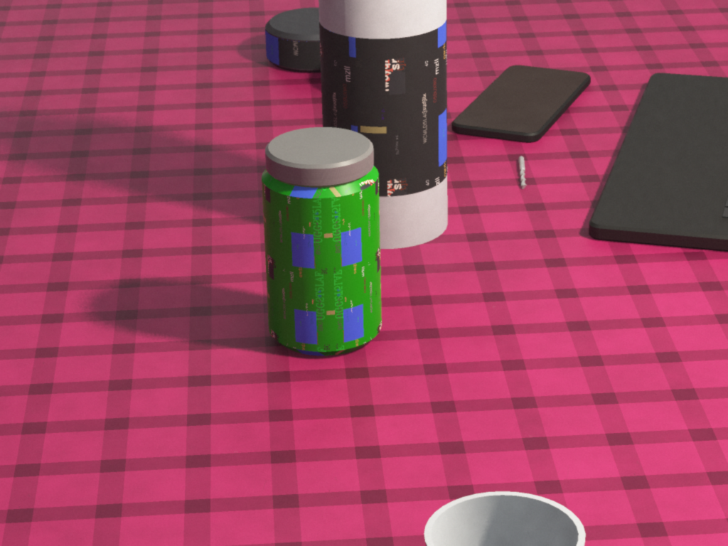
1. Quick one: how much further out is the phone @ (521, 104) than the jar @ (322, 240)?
The phone @ (521, 104) sits 0.42 metres further back.
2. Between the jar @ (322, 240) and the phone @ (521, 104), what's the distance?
About 0.46 metres, straight-line.
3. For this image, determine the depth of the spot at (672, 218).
1.42 metres or so.
